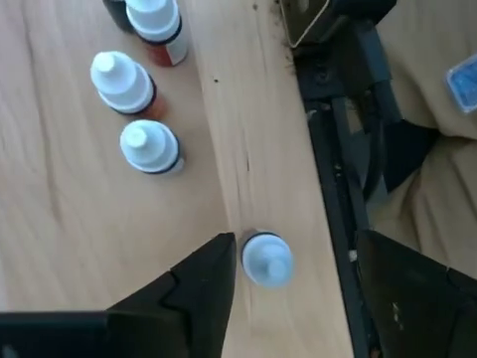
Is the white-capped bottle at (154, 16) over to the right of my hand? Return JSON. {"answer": false}
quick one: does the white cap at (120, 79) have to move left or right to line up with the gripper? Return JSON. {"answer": "right"}
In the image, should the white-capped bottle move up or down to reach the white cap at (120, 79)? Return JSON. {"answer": "down"}
